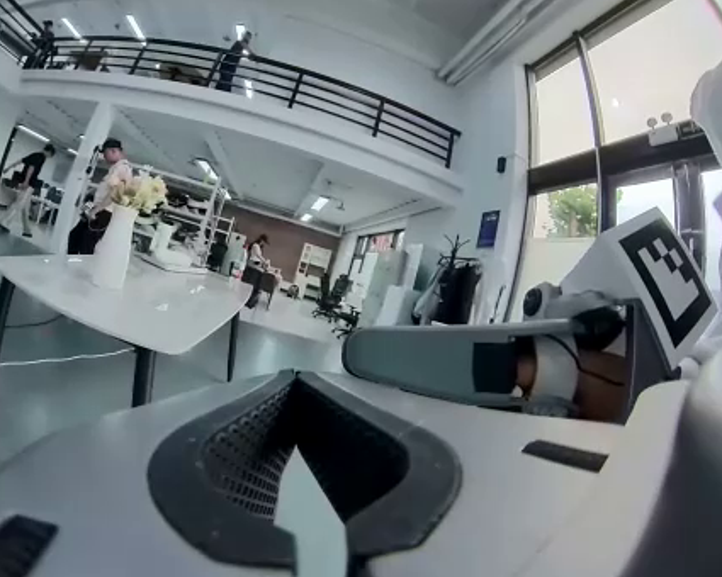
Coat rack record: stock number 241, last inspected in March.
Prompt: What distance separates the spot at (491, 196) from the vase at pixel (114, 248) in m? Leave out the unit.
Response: 3.71

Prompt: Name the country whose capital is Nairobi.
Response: Kenya

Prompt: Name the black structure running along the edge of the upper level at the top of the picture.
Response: A railing

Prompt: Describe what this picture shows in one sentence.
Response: A wide-angle view of a bright, two-level workspace with a white table on the left, several people in the background, tall windows on the right and gripper parts in the foreground.

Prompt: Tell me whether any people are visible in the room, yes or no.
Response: Yes

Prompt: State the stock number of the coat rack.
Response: 241

